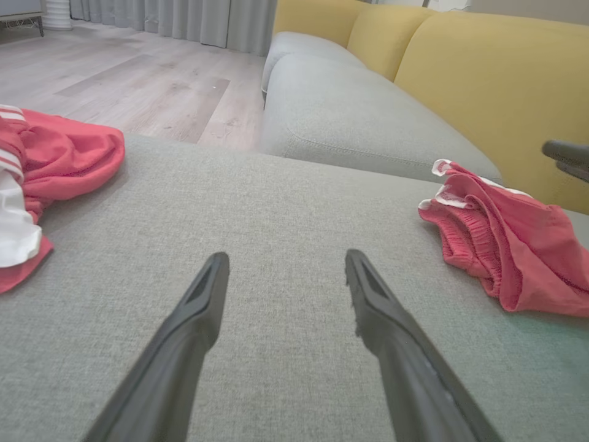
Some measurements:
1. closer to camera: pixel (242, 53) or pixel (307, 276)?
pixel (307, 276)
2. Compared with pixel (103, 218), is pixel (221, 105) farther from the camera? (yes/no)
Yes.
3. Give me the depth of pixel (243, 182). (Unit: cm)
33.8
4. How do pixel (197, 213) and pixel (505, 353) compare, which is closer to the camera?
pixel (505, 353)
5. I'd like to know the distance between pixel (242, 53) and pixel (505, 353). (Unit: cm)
370.8
